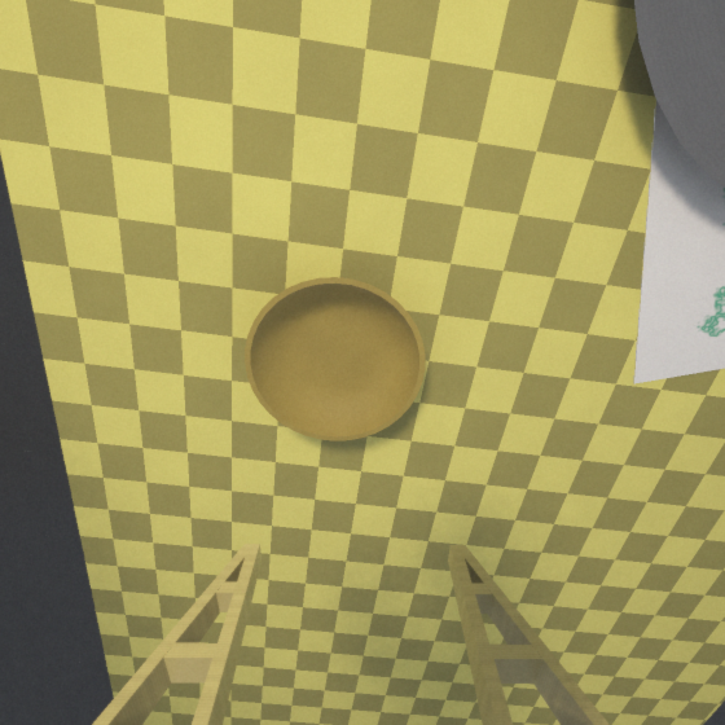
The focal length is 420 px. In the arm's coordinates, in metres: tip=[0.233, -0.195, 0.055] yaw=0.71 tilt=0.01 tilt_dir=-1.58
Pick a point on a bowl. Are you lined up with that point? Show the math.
Bowl: pixel (334, 359)
Going straight down, the gripper lands at: (358, 361)
Offset right in the picture ≈ -0.015 m
Offset up in the picture ≈ 0.001 m
Picture right, in the arm's axes = (cos(yaw), sin(yaw)) = (cos(0.71), sin(0.71)) = (0.758, 0.652)
Picture up, in the arm's axes = (-sin(yaw), cos(yaw)) = (-0.652, 0.758)
Move = offset right × picture right + offset up × picture up = -0.015 × (0.758, 0.652) + 0.001 × (-0.652, 0.758) = (-0.012, -0.009) m
New position = tip + move = (0.233, -0.195) + (-0.012, -0.009) = (0.221, -0.204) m
Distance to move = √((-0.012)² + (-0.009)²) = 0.015 m
Lined up (within 0.02 m)? 0.015 < 0.02, so yes
